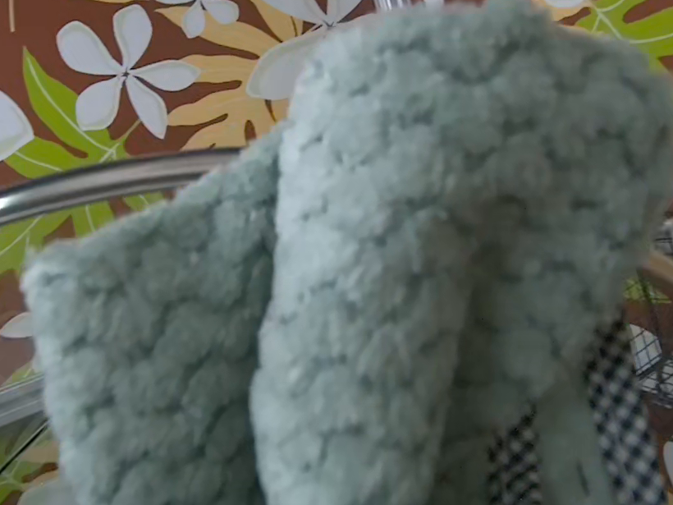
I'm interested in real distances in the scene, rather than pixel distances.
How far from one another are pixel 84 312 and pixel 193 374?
17 millimetres

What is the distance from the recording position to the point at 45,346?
7.9cm

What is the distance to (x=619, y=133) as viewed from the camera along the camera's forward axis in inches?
2.87

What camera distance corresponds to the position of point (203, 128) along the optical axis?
0.647m

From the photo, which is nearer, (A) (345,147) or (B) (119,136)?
(A) (345,147)

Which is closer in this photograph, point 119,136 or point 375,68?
point 375,68

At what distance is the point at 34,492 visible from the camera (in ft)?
1.891

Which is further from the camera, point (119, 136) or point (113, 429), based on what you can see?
point (119, 136)

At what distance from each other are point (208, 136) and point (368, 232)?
0.615 metres

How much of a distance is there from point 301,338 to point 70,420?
3.6 cm

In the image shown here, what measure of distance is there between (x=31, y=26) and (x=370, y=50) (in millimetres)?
629

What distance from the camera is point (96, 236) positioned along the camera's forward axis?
80 mm

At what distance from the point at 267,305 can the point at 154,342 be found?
0.017 metres

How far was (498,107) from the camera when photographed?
0.069 meters

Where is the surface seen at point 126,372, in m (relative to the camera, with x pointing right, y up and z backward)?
(-0.030, -0.015, -0.080)

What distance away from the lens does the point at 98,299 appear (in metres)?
0.078

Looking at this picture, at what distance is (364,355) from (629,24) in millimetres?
518

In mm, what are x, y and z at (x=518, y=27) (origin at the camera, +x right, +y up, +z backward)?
(24, 28, -71)

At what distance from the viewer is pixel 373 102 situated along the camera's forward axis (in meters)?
0.069

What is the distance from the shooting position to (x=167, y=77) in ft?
2.057

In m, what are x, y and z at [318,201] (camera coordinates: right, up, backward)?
(-0.002, 0.006, -0.070)
